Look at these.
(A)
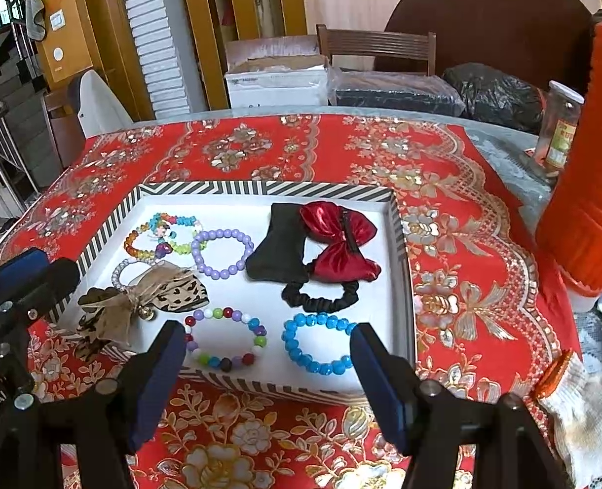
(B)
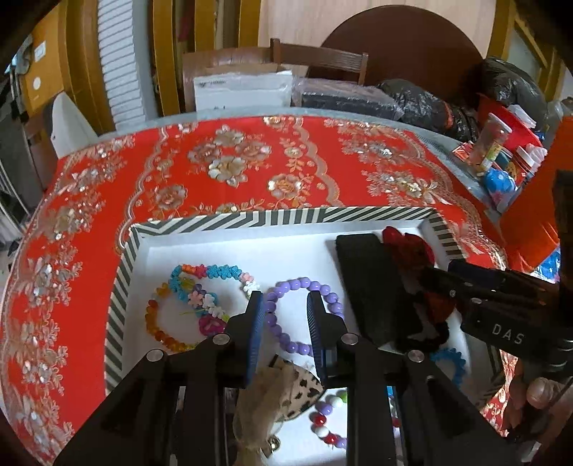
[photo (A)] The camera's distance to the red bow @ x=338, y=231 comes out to thirty centimetres.
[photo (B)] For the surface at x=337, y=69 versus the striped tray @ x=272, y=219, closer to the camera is the striped tray @ x=272, y=219.
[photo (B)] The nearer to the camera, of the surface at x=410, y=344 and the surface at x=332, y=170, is the surface at x=410, y=344.
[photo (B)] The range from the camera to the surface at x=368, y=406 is five centimetres.
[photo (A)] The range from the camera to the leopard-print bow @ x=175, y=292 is twenty-seven centimetres.
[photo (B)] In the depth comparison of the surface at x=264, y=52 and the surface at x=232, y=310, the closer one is the surface at x=232, y=310.
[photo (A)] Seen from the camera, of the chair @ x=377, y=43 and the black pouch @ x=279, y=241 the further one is the chair.
